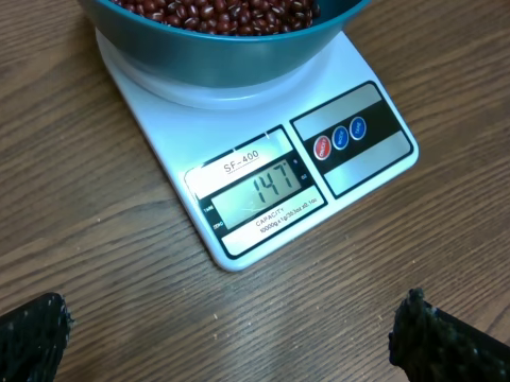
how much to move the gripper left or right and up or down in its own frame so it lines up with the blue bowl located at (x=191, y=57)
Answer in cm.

1.8 cm to the left, then 5.9 cm up

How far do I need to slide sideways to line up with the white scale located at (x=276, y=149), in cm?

2.4 cm to the right

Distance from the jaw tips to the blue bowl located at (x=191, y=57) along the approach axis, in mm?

81 mm

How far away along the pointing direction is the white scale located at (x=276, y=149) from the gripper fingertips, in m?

0.126 m

